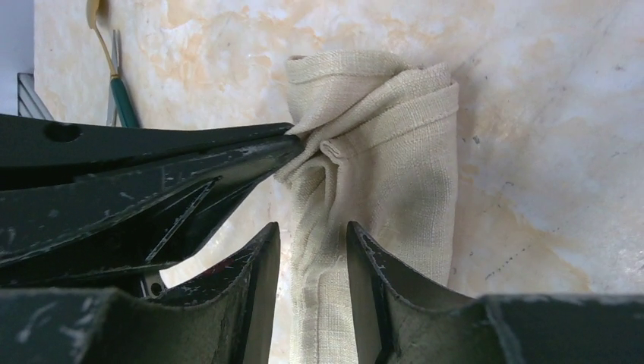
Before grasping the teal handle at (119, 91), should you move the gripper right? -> no
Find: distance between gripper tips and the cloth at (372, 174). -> roughly 3.6 cm
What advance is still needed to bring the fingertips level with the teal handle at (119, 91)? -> roughly 18.4 cm
